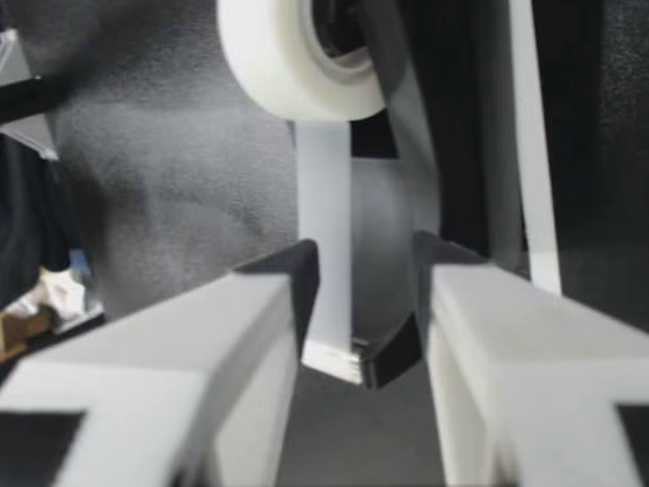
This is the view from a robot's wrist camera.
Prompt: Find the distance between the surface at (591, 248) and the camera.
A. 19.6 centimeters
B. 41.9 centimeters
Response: A. 19.6 centimeters

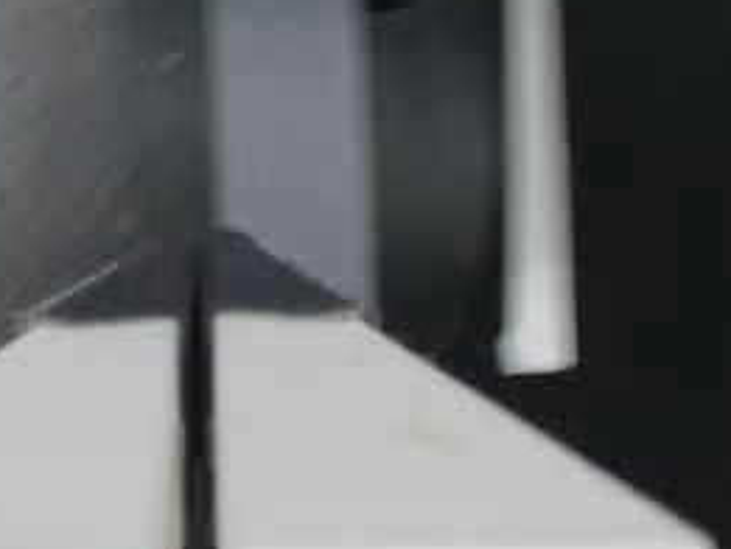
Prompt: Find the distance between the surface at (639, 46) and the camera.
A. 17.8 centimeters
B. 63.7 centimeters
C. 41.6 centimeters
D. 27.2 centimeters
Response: D. 27.2 centimeters

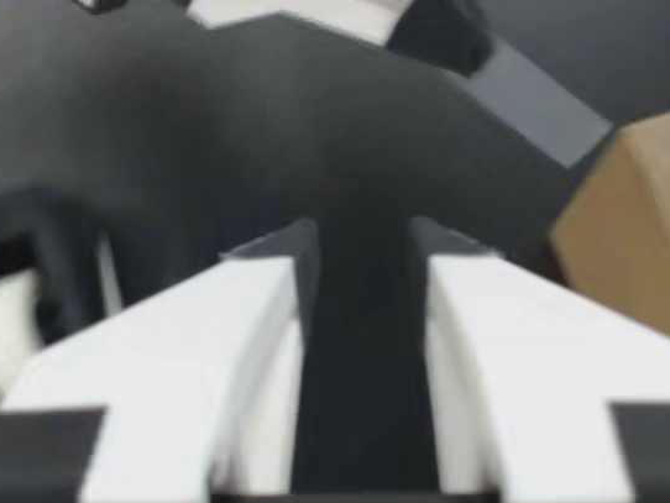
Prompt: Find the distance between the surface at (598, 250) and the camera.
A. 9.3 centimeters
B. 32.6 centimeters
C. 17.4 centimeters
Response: B. 32.6 centimeters

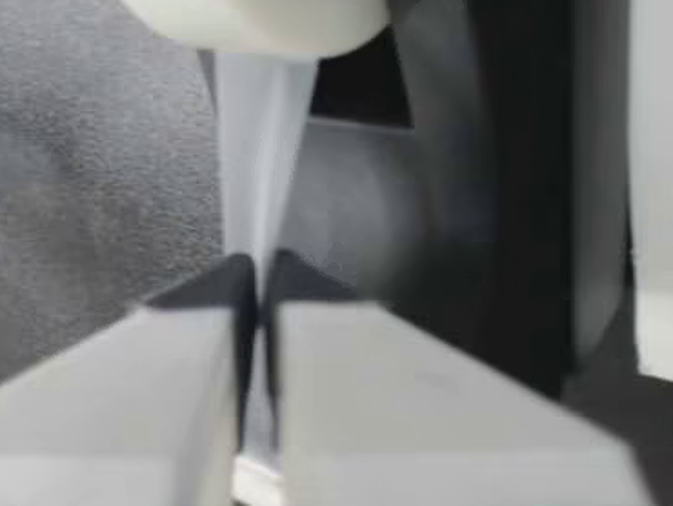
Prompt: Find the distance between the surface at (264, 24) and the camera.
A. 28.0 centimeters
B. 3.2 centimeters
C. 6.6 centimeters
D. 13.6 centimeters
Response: D. 13.6 centimeters

